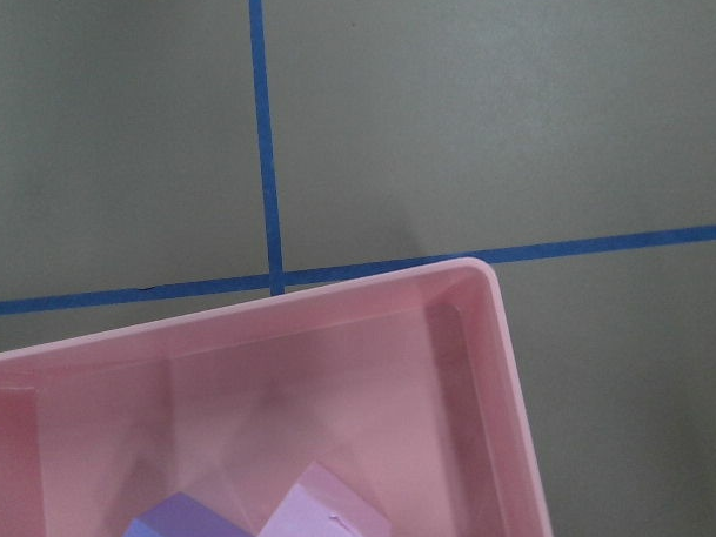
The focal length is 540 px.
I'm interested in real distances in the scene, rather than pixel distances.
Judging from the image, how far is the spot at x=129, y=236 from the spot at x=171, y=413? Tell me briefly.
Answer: Estimated: 5.2 inches.
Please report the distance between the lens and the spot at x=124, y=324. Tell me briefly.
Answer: Somewhere near 15.5 inches.
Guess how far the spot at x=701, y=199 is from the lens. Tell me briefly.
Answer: 14.4 inches.
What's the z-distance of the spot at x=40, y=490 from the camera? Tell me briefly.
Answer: I'd estimate 14.7 inches.
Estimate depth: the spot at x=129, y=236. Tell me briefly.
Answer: Around 15.8 inches.
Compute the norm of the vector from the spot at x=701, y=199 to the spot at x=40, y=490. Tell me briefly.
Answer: It's about 19.4 inches.
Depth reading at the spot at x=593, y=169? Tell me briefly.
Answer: About 14.8 inches from the camera.
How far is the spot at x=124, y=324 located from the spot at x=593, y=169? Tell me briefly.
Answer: Straight line: 13.8 inches.
